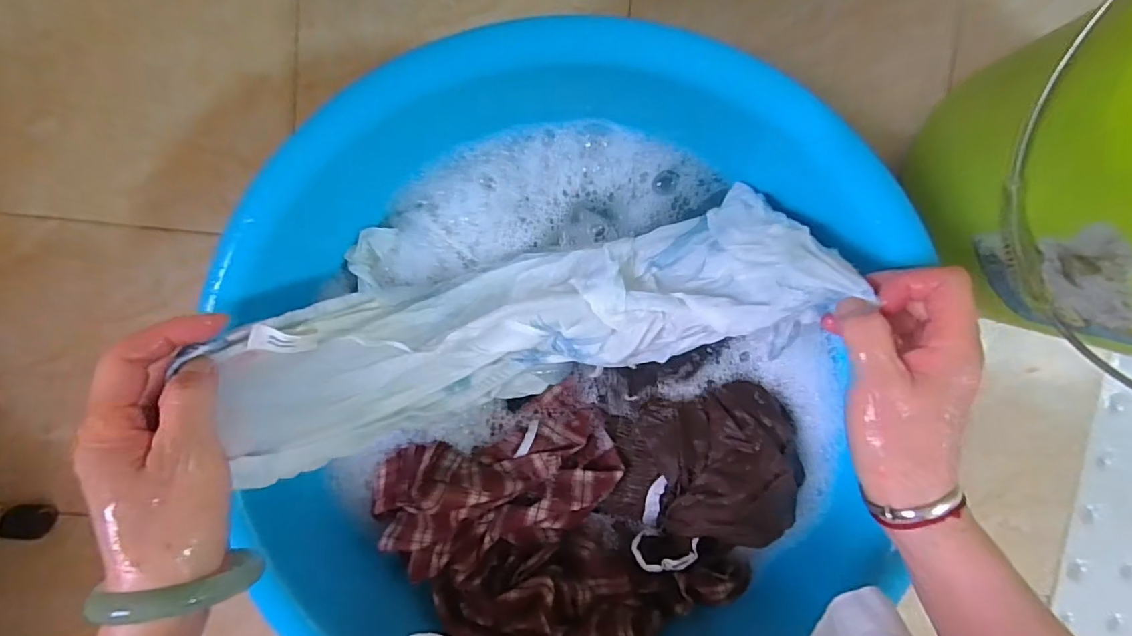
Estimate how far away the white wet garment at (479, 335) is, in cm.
34.6
